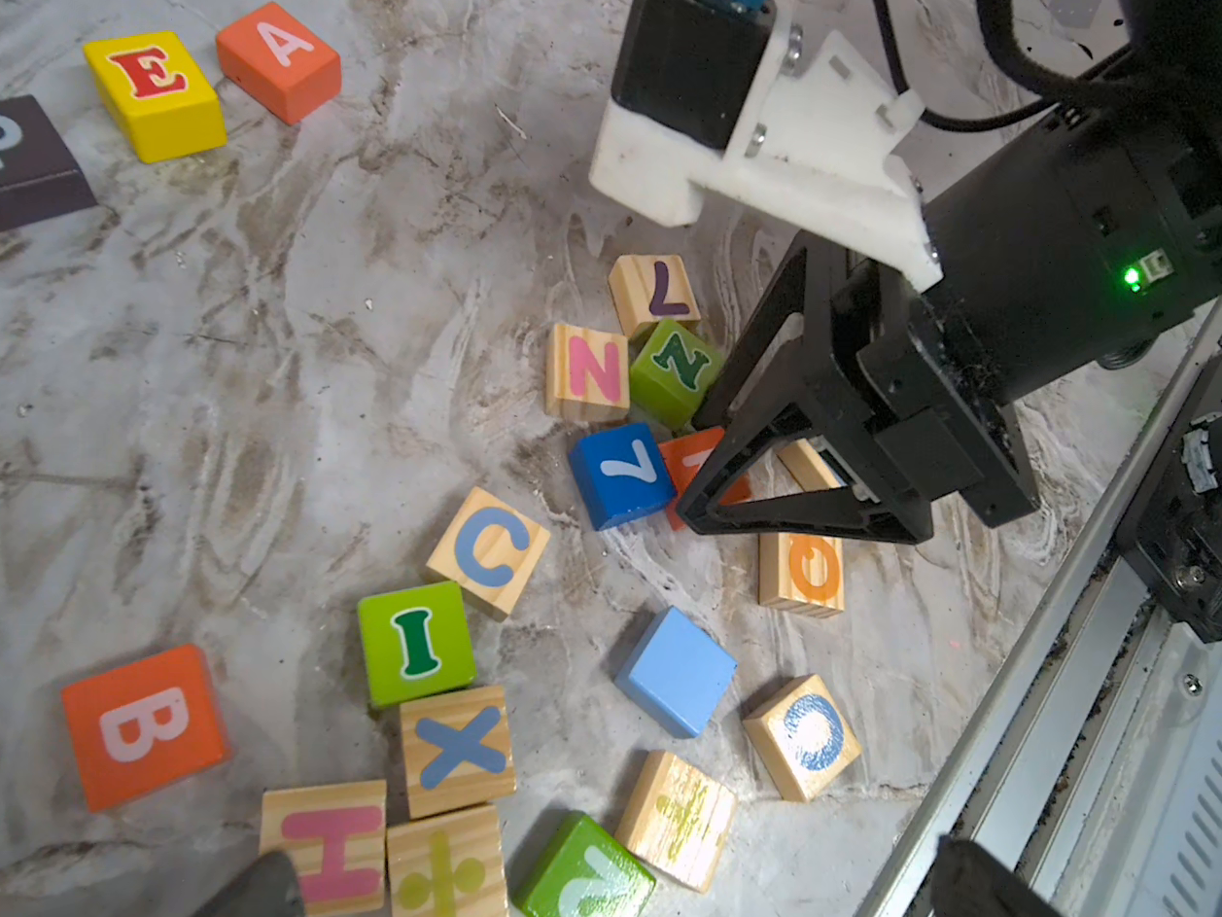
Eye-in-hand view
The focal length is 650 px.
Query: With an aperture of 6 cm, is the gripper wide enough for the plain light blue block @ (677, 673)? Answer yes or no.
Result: yes
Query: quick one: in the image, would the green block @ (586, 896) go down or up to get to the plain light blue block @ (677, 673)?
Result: up
